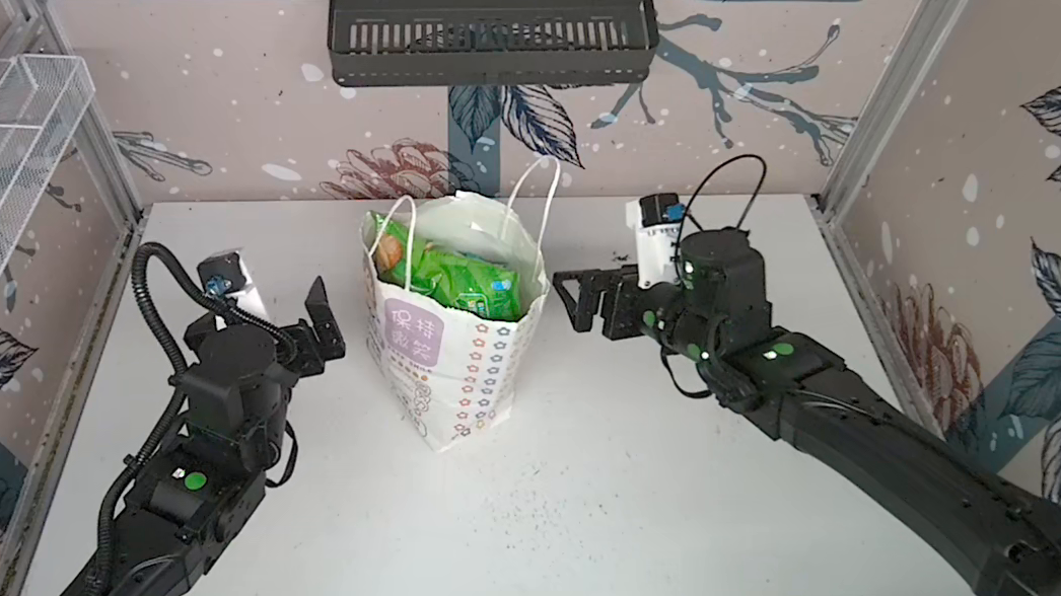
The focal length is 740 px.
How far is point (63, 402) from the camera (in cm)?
105.5
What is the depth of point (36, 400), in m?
1.015
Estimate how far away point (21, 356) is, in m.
0.978
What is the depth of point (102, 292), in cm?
118.7
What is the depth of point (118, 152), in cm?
118.0
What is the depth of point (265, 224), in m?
1.224
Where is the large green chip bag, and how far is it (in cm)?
(401, 257), 84.5 cm
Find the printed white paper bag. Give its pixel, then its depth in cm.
(452, 314), 77.8 cm
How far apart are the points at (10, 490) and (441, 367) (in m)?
0.591
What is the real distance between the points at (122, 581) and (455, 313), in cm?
40.0
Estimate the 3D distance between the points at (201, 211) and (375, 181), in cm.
29.9
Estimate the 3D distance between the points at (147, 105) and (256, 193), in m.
0.219
